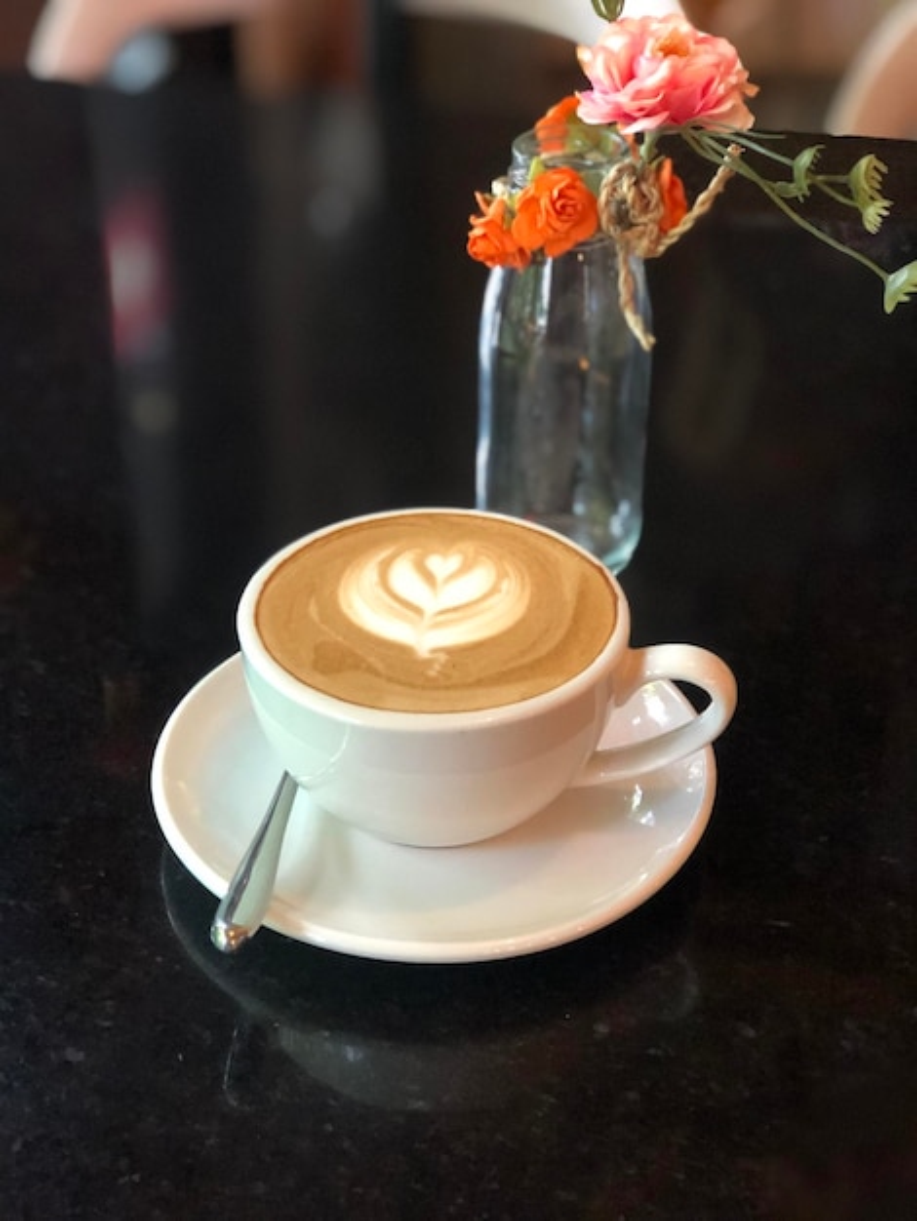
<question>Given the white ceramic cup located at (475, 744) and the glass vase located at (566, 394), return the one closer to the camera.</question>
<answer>white ceramic cup</answer>
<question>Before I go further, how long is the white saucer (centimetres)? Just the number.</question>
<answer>13.9</answer>
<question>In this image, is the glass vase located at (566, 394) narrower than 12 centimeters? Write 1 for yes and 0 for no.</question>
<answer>1</answer>
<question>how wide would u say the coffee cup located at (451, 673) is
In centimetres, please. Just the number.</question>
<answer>8.8</answer>
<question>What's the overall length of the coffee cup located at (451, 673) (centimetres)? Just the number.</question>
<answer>12.9</answer>
